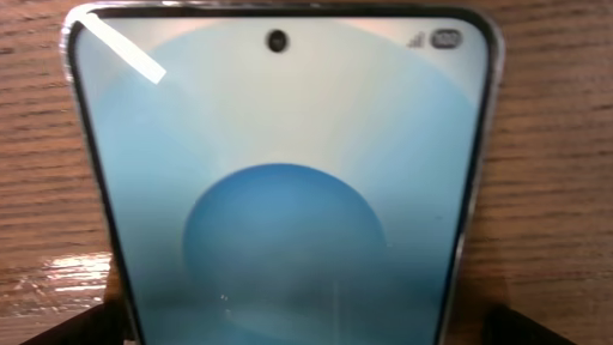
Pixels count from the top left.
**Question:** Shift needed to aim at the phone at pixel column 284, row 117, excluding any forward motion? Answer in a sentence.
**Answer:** Move the gripper 0.4 centimeters to the left and 5.3 centimeters up.

